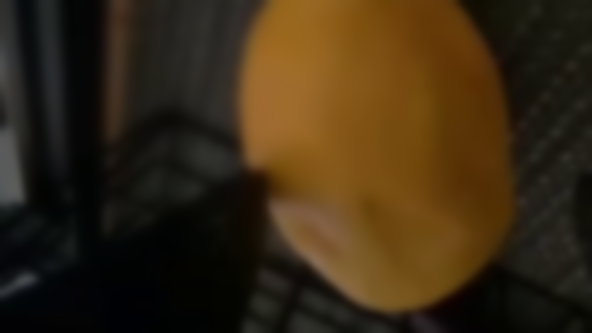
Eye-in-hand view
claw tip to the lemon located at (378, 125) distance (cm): 2
